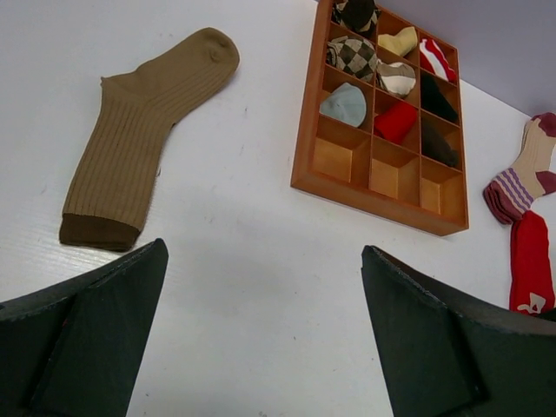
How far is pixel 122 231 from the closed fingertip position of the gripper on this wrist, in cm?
24.2

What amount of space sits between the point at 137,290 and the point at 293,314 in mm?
297

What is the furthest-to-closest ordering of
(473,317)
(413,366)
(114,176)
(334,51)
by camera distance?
1. (334,51)
2. (114,176)
3. (413,366)
4. (473,317)

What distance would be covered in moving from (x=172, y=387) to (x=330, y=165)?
0.327 meters

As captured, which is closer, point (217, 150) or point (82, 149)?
point (82, 149)

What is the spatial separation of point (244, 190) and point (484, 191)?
0.437 meters

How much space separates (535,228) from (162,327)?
2.072 feet

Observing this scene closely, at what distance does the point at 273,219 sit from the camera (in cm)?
41.9

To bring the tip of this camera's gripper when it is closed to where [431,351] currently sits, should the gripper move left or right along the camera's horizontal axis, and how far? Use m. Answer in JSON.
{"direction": "right", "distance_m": 0.044}

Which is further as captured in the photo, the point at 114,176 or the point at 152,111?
the point at 152,111

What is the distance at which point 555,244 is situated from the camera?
0.623 m

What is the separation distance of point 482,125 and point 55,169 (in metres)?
0.700

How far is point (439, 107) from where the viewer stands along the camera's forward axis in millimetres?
541

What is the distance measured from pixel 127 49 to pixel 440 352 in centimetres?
46.1

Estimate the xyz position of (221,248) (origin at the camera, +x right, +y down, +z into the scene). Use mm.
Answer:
(-62, 42, 384)

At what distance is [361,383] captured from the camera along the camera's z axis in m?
0.401

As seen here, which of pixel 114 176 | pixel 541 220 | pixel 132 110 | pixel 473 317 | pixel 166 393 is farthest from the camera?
pixel 541 220

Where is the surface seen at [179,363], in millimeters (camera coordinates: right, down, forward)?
(-96, 151, 334)

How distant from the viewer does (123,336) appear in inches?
4.30

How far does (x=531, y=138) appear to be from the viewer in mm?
681

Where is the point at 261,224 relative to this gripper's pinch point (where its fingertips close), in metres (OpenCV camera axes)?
(-0.013, -0.001, 0.262)

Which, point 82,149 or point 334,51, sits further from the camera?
point 334,51

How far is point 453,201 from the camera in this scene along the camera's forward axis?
511 millimetres

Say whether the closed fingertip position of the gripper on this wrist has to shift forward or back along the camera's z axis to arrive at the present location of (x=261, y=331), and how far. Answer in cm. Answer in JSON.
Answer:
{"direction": "forward", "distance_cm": 22.4}

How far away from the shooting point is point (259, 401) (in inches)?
13.87

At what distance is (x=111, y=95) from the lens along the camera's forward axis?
373 mm

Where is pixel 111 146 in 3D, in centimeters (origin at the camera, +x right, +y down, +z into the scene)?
(-17.6, -6.9, 36.1)
